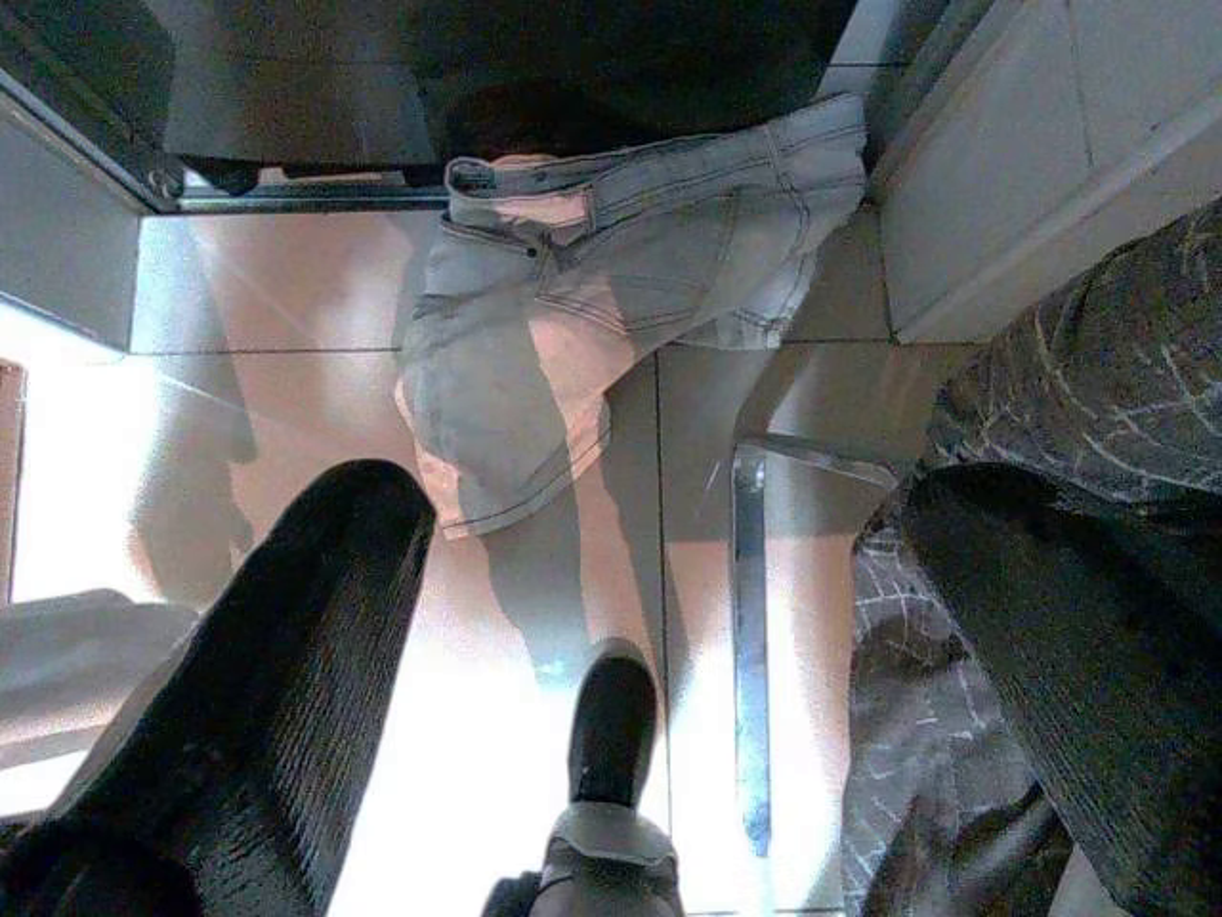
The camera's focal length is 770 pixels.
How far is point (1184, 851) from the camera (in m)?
0.061
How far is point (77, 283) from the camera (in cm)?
59.5
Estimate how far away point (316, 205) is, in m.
0.685
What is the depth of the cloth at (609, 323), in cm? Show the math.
Actual size ≈ 33.3 cm
Endpoints: (401, 357), (806, 291)
Size in the image = sqrt((806 - 401)^2 + (357 - 291)^2) = 410 px
Depth = focal length * actual size / size in the image = 770 * 33.3 / 410 = 62.5 cm
